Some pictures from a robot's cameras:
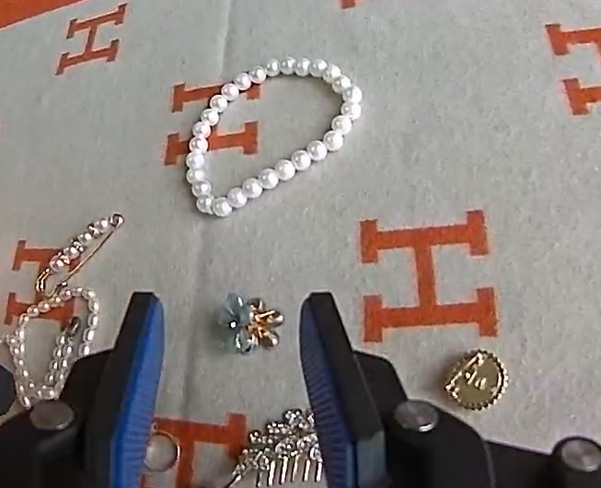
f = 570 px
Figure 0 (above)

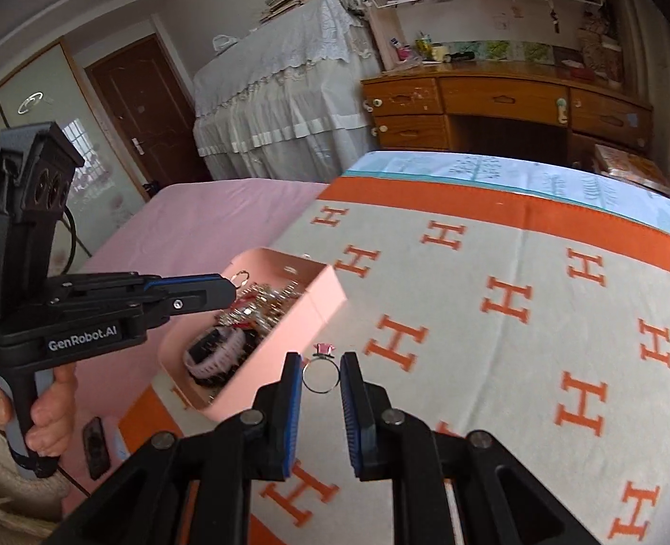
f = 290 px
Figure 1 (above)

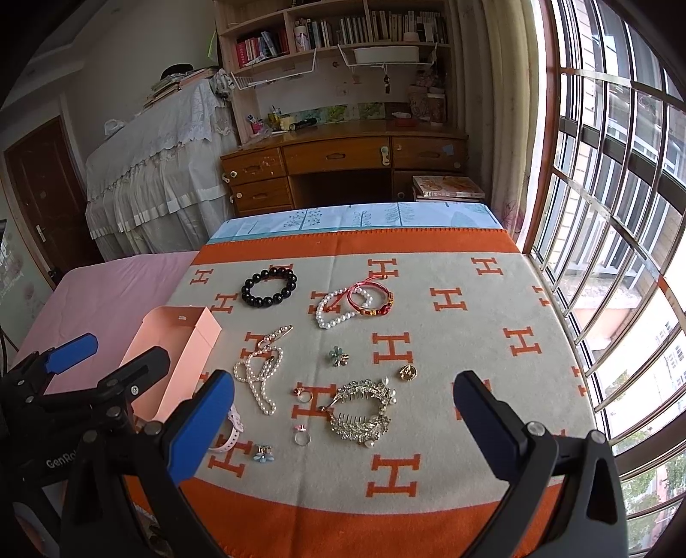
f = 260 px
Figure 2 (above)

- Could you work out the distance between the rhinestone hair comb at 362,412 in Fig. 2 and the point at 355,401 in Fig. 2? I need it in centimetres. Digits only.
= 1.5
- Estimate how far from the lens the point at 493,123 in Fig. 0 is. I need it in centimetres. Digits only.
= 20.2
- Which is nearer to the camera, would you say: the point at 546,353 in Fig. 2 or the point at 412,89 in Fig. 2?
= point at 546,353 in Fig. 2
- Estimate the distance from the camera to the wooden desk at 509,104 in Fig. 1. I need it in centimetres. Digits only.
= 76.2
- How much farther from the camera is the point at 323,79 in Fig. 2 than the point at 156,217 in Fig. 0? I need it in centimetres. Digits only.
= 93.7
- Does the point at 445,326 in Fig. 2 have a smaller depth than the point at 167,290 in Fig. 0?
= Nope.
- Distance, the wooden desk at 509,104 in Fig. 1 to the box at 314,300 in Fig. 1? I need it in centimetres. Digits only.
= 102.2
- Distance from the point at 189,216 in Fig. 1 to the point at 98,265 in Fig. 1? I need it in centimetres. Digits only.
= 73.3
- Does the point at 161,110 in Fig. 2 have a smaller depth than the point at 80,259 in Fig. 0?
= Nope.
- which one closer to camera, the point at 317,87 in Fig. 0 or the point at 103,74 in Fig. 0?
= point at 317,87 in Fig. 0
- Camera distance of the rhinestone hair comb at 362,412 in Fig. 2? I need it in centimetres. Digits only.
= 25.4
